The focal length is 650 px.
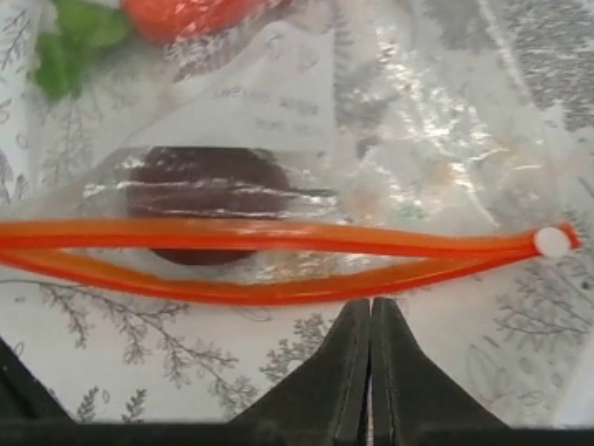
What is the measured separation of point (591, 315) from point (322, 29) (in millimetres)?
196

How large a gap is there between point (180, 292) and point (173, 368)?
0.03 metres

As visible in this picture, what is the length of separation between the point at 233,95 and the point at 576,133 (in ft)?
0.57

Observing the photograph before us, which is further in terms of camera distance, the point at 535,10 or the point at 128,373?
the point at 535,10

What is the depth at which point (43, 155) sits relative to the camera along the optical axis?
0.32 meters

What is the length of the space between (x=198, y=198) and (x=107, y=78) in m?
0.09

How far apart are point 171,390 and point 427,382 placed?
0.21 meters

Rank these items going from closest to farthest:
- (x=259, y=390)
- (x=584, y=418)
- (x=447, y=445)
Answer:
(x=447, y=445)
(x=584, y=418)
(x=259, y=390)

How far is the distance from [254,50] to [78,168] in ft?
0.34

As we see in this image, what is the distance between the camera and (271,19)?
34.1 centimetres

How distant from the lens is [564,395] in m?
0.18

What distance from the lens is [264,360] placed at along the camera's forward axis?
288 mm

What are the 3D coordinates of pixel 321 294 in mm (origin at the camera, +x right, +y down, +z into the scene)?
(11, 32, 290)

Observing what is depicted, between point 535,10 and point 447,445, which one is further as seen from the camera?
point 535,10

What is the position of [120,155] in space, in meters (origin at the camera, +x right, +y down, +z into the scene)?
(-0.081, -0.031, 0.313)

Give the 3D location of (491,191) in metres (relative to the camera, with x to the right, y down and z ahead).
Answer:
(0.095, -0.015, 0.310)

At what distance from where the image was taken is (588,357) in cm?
18.2

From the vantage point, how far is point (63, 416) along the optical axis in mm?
284

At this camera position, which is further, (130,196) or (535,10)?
(535,10)

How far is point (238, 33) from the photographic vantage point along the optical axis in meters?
0.34

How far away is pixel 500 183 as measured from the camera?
312mm

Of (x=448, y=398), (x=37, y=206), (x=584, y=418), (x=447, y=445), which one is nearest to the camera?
(x=447, y=445)

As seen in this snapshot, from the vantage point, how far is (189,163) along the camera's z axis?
302 mm
